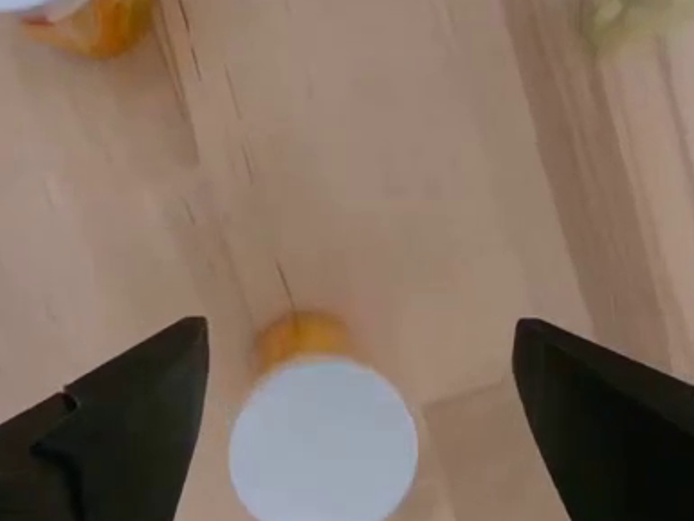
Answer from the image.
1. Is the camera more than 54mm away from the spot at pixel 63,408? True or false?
True.
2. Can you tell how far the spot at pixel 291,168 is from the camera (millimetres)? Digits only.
190
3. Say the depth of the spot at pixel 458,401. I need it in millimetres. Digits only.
209
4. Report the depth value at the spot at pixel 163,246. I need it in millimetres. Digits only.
189
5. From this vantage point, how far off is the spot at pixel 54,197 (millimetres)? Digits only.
182
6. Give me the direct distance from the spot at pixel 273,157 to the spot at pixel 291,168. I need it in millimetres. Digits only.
7
